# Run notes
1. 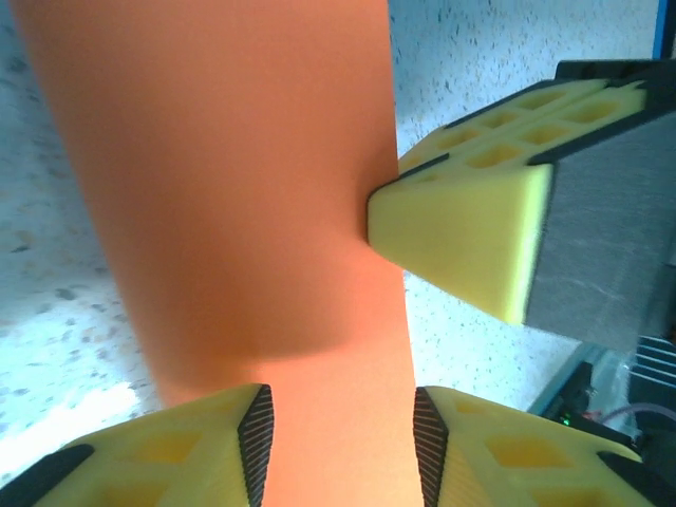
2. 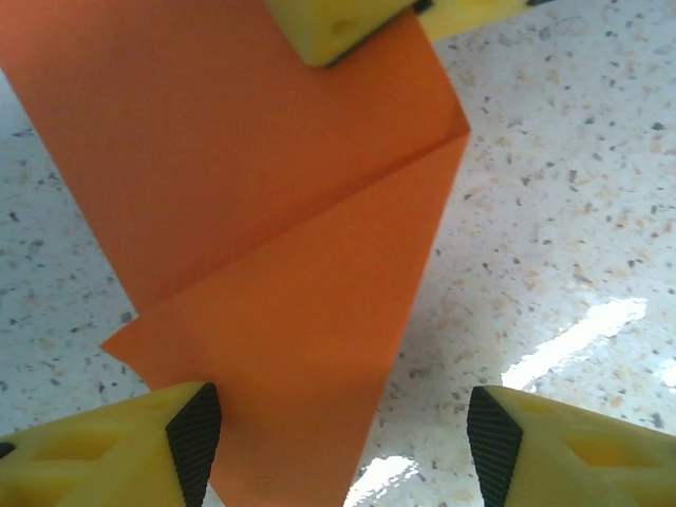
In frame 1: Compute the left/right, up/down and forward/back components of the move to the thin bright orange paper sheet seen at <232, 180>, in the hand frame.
left 2.5 cm, up 4.6 cm and forward 2.0 cm
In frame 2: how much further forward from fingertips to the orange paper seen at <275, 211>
4.0 cm
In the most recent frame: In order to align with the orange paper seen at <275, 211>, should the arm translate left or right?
left
